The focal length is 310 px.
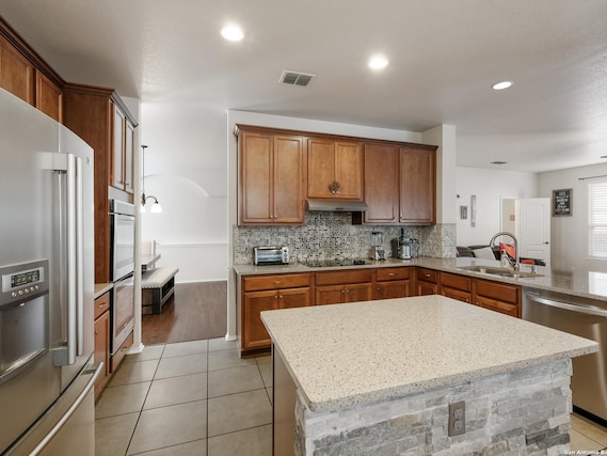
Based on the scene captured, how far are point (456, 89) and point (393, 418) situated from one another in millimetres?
2995

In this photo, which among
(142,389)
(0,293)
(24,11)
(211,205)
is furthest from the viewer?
(211,205)

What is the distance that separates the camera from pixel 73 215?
3.85 ft

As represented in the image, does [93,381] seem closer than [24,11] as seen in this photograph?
Yes

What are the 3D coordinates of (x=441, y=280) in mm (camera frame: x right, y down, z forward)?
(1487, 563, 3317)

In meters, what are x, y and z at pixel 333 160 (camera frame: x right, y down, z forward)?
(0.36, -0.79, 3.66)

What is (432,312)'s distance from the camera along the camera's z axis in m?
1.54

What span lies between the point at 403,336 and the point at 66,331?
1.25 metres

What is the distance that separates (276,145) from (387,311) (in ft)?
7.86

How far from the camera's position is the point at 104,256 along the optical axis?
2.58 m

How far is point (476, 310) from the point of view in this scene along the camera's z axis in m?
1.57

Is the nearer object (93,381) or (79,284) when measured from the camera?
(79,284)

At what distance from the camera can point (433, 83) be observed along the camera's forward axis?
282cm

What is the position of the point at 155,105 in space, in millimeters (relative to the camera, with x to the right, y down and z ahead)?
(-1595, -1326, 3447)

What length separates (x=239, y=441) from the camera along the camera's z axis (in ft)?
6.39

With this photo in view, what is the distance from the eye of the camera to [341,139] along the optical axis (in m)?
3.69

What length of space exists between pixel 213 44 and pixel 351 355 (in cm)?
224

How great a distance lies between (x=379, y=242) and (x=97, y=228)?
3114 mm

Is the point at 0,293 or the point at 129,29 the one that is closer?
the point at 0,293

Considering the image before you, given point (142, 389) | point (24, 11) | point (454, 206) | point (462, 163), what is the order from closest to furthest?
point (24, 11), point (142, 389), point (454, 206), point (462, 163)

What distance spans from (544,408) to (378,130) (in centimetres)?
366

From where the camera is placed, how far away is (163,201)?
7376 mm

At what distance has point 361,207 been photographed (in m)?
3.66
